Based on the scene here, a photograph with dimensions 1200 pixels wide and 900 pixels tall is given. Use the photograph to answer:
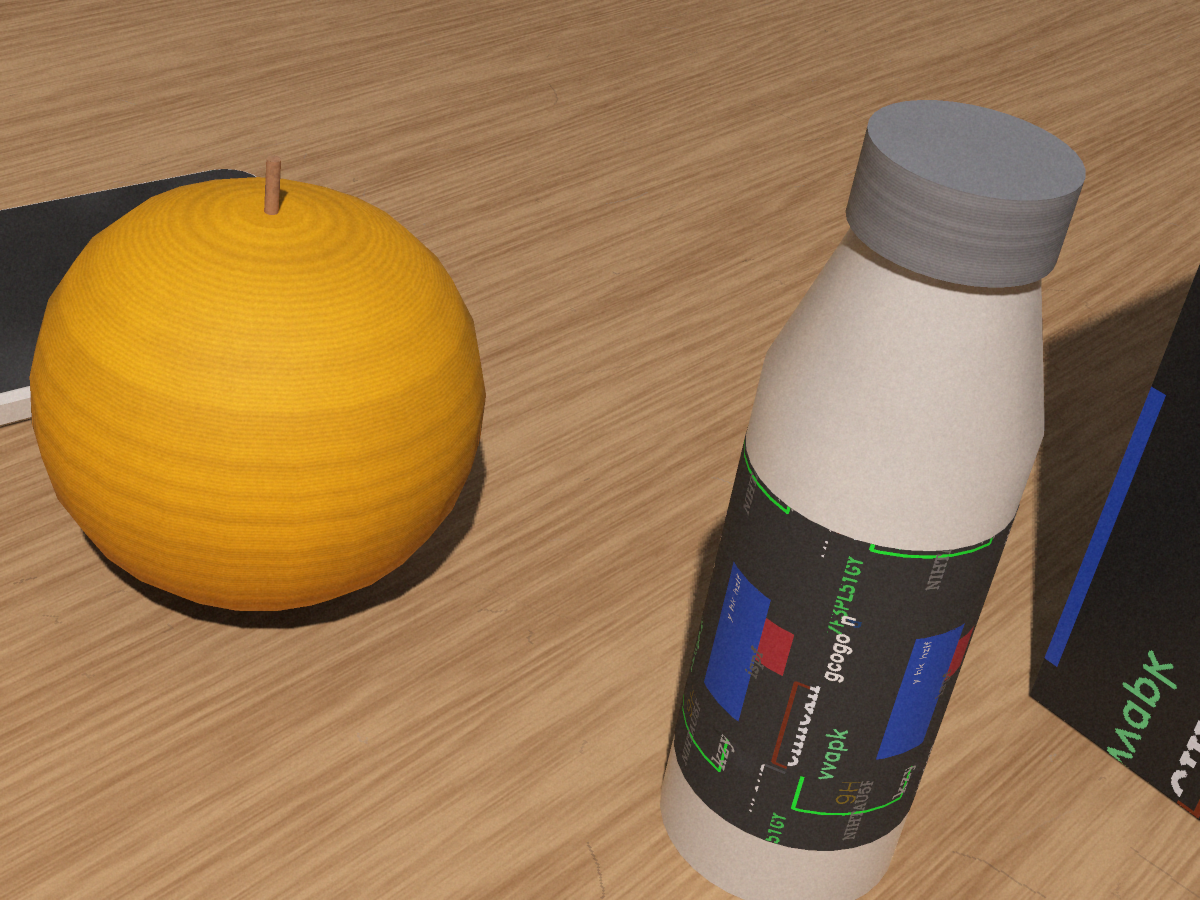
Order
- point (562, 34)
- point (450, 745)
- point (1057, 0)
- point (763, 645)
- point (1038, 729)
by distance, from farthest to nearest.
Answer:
point (1057, 0), point (562, 34), point (1038, 729), point (450, 745), point (763, 645)

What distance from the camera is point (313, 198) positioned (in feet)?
1.03

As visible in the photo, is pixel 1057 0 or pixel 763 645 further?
pixel 1057 0

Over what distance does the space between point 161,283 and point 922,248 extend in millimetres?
131

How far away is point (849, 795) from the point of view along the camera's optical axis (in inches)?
10.97

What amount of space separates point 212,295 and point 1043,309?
0.882ft

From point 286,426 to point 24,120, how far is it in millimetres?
240

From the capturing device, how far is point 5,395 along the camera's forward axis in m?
0.37

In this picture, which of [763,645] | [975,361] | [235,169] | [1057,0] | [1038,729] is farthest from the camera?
[1057,0]

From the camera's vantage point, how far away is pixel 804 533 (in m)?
0.25

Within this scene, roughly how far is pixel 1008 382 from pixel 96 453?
0.15m

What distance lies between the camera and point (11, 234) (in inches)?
16.48

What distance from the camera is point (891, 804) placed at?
28.5 centimetres

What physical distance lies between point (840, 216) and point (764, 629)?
26.7cm

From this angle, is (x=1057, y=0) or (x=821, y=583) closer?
(x=821, y=583)

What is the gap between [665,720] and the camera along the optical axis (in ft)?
1.07

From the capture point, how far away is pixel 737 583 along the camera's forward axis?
0.27m

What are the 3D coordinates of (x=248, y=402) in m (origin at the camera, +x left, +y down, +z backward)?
(0.058, -0.008, -0.287)

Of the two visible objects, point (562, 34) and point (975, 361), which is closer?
point (975, 361)

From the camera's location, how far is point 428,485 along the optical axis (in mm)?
310

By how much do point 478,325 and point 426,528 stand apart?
12.2cm

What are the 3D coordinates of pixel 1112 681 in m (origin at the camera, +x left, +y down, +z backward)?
(-0.097, 0.044, -0.331)

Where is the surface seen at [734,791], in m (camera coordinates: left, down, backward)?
(-0.022, 0.055, -0.284)
